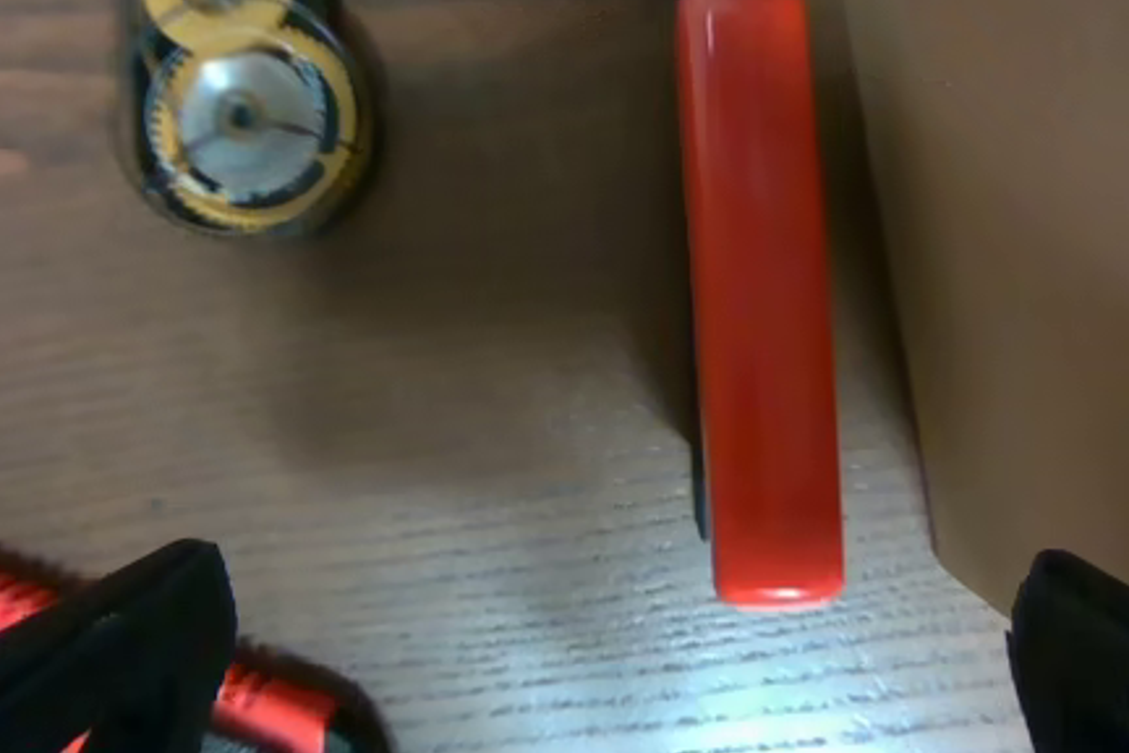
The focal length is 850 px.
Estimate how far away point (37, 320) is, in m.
0.17
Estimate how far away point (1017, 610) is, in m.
0.10
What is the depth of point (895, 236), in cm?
16.4
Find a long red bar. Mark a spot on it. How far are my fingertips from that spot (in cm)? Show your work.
Where the fingertips would meet: at (611, 595), depth ≈ 9.5 cm
Long red bar: at (743, 35), depth ≈ 13.9 cm
Ahead = object depth − fingertip depth = 13.9 − 9.5 = 4.4 cm
Right of the fingertips ≈ 2.1 cm
Down from the fingertips ≈ -7.6 cm
Distance = √(ahead² + right² + down²) = √(4.4² + 2.1² + (-7.6)²) = 9.0 cm
